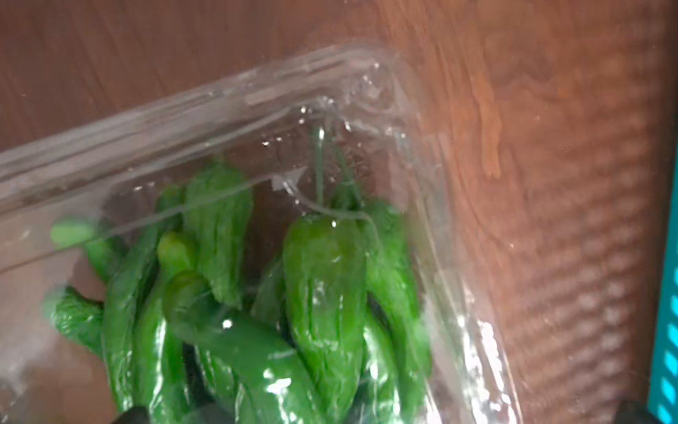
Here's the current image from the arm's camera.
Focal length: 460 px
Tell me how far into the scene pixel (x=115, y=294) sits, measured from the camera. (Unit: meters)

About 0.152 m.

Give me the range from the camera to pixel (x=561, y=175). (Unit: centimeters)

Depth: 17.5 cm.

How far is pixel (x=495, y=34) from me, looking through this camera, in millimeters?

Looks like 161 mm.

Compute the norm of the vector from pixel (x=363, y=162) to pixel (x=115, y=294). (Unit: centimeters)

Around 8.8 cm.

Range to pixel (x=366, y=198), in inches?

Pixel (x=366, y=198) sits about 6.7 in away.

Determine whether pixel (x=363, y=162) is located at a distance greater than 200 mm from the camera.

Nope

